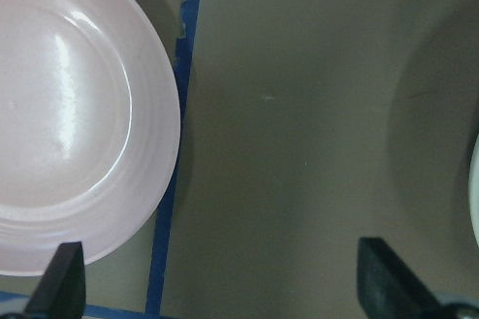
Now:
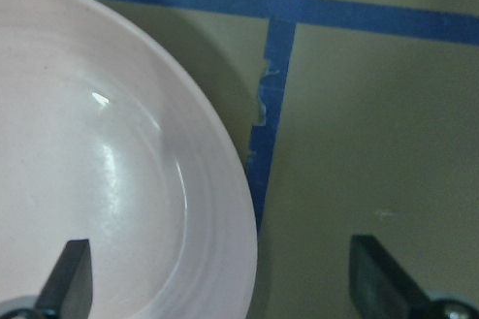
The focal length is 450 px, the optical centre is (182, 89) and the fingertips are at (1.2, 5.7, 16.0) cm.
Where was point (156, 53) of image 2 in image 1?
out of view
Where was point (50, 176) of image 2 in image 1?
[27, 84]
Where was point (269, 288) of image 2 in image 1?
[192, 157]
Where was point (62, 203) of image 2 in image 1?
[37, 104]
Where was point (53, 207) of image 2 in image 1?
[30, 109]
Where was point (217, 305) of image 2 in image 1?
[155, 170]
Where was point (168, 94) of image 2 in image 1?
[117, 15]
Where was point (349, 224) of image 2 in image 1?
[245, 107]
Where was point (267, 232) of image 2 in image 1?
[189, 115]
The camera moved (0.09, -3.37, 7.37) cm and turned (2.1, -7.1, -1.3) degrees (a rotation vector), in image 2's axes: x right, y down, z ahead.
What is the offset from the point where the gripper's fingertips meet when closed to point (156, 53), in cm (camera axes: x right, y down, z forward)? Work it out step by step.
In image 1: out of view, so can't triangulate
Depth ~ 17.0 cm
Right of the camera = (x - centre x) * depth / focal length = (156 - 182) * 17.0 / 450 = -1.0 cm
Down from the camera = (y - centre y) * depth / focal length = (53 - 89) * 17.0 / 450 = -1.4 cm
Offset = (right, down, depth) - fingertips = (-1.0, -1.4, 17.0) - (1.2, 5.7, 16.0) = (-2.2, -7.1, 1.0) cm
Would the fingertips close on that exact spot? no
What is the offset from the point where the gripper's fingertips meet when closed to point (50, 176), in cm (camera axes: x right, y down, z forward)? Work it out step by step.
In image 1: (27, 84)
Lens distortion: small
Corrected for the turn = (27, 84) rotated by (-2.1, 7.1, 1.3) degrees = (87, 98)
Disparity in y = 98 - 176 = -78 px
Pixels from centre = 98 - 89 = 9 px
Depth = (focal length * move down - pixels from centre * move ahead) / disparity = (450 * (-3.37) - 9 * 7.37) / (-78) = (-1516.5 - 66.33) / (-78) = -1582.83 / (-78) = 20.3 cm
Right of the camera = (x - centre x) * depth / focal length = (50 - 182) * 20.3 / 450 = -6.0 cm
Down from the camera = (y - centre y) * depth / focal length = (176 - 89) * 20.3 / 450 = 3.9 cm
Offset = (right, down, depth) - fingertips = (-6.0, 3.9, 20.3) - (1.2, 5.7, 16.0) = (-7.2, -1.8, 4.3) cm
Would the fingertips close on that exact spot? no
